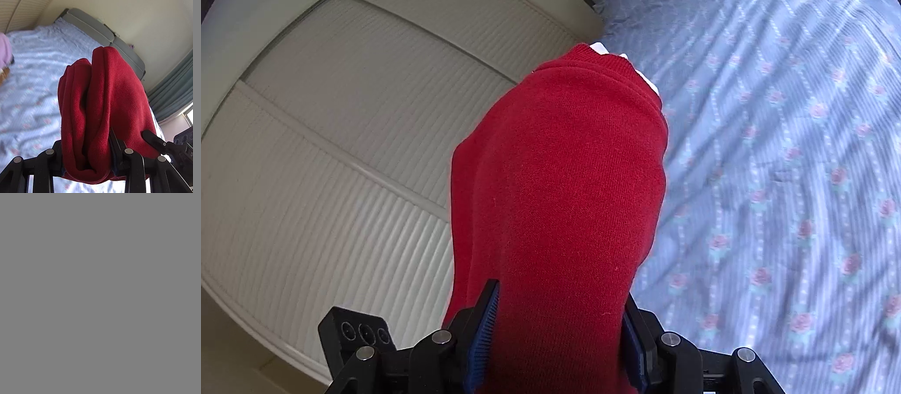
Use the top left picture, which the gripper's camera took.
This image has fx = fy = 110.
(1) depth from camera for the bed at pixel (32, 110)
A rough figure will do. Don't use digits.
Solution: twenty-nine centimetres
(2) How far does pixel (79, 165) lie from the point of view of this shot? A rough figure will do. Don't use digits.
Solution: seven centimetres
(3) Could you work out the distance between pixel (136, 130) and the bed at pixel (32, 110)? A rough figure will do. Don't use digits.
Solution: twenty-nine centimetres
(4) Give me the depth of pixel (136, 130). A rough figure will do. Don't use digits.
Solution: twelve centimetres
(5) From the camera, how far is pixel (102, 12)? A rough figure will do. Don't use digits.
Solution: one hundred sixty centimetres
